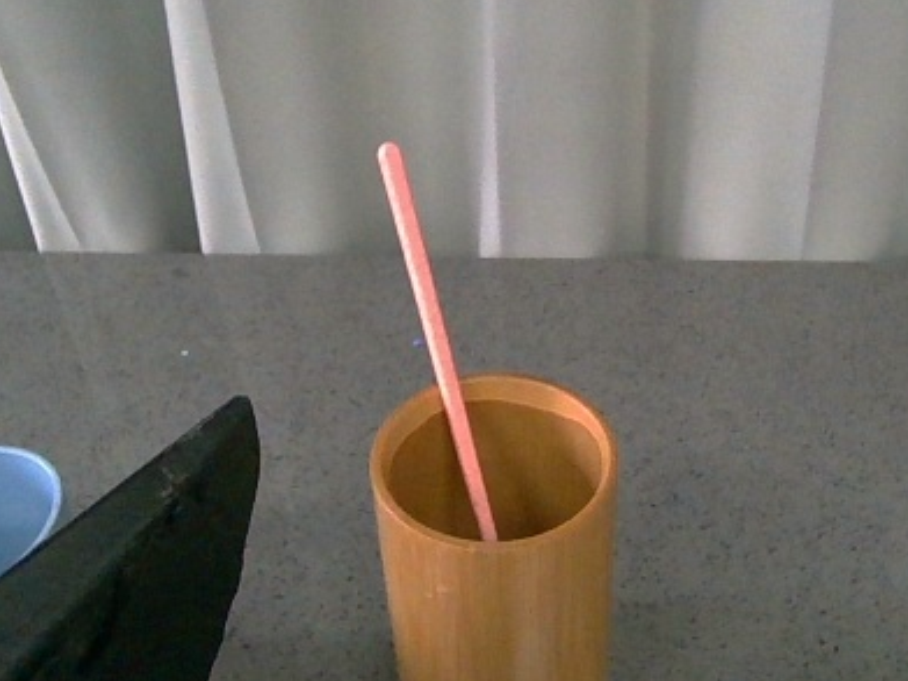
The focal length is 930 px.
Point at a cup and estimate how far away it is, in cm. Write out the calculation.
Location: (500, 621)
Edges: (384, 568), (609, 568)
Size in pixels = 609 - 384 = 225 px
True size ~ 7.4 cm
Distance = focal length * true size / size in pixels = 930 * 7.4 / 225 = 30.6 cm
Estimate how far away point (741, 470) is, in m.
0.476
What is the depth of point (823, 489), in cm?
46.3
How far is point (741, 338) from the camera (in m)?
0.572
